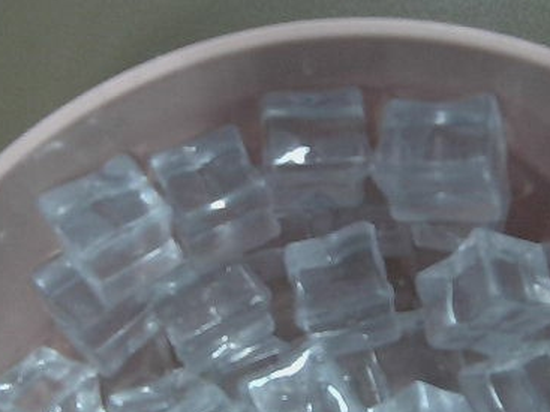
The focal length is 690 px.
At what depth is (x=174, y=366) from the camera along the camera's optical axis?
164 millimetres

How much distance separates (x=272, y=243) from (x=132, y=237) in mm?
32

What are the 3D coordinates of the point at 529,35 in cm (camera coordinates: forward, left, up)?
(21.9, -8.1, 5.4)

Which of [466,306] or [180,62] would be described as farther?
[466,306]

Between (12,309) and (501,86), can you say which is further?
(12,309)

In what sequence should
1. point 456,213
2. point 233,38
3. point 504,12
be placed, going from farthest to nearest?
point 504,12 → point 456,213 → point 233,38

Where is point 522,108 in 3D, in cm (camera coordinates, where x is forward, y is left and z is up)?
(13.6, -4.9, 1.9)

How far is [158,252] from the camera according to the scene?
15.7cm

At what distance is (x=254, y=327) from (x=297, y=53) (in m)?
0.07

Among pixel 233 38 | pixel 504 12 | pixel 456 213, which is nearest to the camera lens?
pixel 233 38

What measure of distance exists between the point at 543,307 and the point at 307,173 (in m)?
0.06

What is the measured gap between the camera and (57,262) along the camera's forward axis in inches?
6.17

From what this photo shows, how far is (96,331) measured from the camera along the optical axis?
0.17 meters

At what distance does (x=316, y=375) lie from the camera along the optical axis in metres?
0.16

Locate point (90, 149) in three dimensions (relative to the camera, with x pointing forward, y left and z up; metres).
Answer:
(0.141, 0.037, 0.011)

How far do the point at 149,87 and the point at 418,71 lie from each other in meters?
0.05

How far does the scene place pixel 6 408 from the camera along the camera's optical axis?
167 mm

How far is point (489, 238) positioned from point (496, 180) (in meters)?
0.02

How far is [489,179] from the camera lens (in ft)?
0.47

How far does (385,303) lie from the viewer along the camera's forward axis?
16.0 cm

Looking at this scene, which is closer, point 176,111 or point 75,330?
point 176,111

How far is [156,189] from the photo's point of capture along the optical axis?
0.15 m

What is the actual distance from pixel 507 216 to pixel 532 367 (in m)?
0.04
